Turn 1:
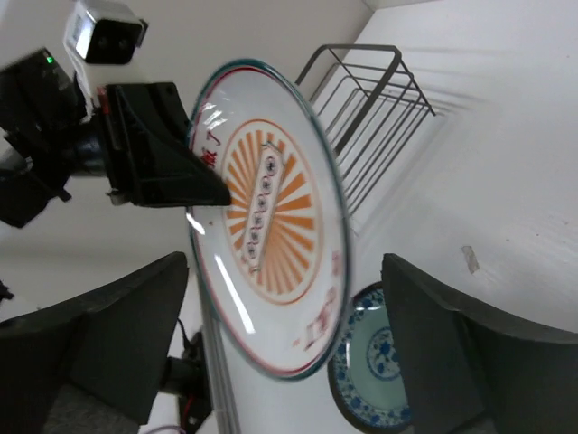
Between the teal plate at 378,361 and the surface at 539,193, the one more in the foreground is the surface at 539,193.
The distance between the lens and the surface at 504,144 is 36 centimetres.
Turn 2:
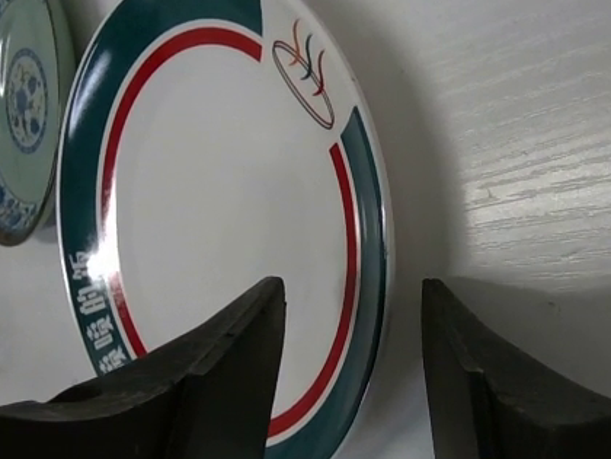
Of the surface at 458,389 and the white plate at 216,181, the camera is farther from the white plate at 216,181.
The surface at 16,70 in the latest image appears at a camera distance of 32 centimetres.
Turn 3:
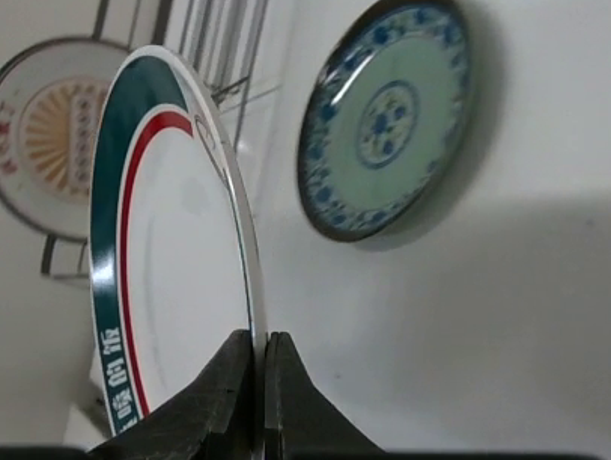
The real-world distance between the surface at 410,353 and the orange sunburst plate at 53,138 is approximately 42 centimetres.
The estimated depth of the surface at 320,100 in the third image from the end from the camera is 77 centimetres.
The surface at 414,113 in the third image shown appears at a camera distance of 34 centimetres.
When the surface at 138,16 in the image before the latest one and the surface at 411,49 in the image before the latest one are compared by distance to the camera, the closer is the surface at 411,49 in the image before the latest one.
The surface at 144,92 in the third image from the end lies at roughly 28 centimetres from the camera.
